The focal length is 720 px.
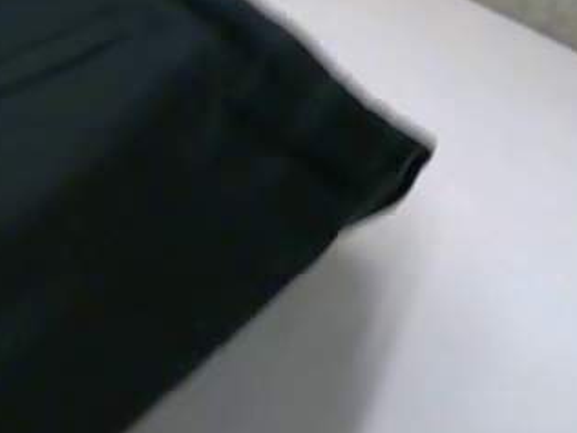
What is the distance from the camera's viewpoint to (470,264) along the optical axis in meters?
0.294

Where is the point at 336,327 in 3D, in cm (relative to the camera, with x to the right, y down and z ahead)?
(1.5, 3.4, 23.5)

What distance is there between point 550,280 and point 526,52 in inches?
12.06

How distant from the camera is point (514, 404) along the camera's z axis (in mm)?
243

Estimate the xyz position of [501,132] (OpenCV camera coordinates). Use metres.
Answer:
(0.118, -0.048, 0.412)

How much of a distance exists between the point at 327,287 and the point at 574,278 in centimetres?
12.6

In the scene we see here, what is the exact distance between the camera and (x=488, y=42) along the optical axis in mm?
547

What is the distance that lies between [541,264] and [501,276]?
3.0cm

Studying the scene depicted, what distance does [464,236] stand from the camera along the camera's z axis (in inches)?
12.14

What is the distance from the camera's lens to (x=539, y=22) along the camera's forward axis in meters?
0.625

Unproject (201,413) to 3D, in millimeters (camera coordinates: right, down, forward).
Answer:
(-23, 50, 191)

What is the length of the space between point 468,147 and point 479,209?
0.195ft

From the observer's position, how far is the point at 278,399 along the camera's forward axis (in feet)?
0.671

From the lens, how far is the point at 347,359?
22.6cm

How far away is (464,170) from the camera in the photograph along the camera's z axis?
35.4cm

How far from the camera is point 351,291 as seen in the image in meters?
0.251
